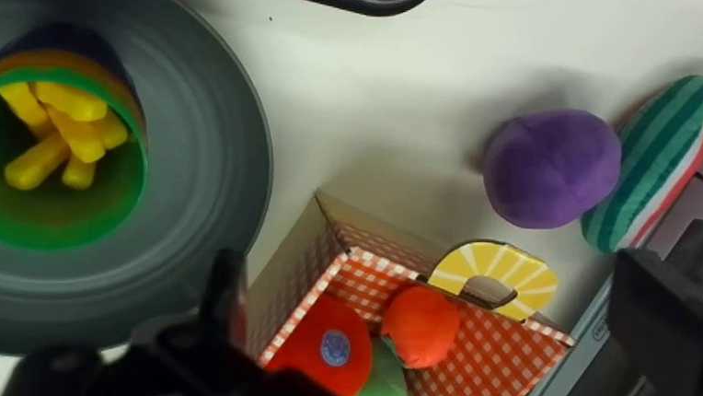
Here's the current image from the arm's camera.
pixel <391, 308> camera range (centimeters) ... 47.8
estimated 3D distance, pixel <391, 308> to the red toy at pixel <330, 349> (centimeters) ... 7.6
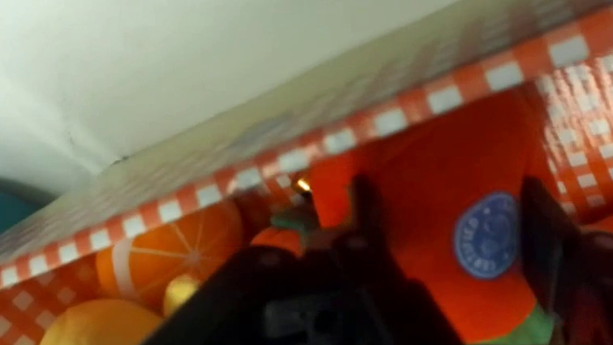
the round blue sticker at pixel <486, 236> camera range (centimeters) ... 15.1
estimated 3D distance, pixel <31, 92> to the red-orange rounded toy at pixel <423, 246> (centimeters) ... 17.6
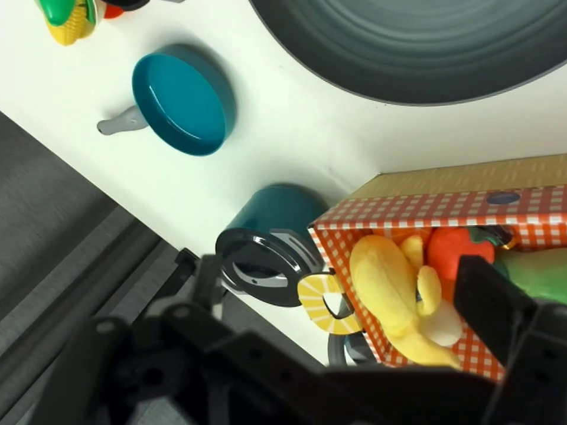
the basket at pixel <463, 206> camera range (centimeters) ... 28.9
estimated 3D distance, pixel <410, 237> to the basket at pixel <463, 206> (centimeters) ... 7.3
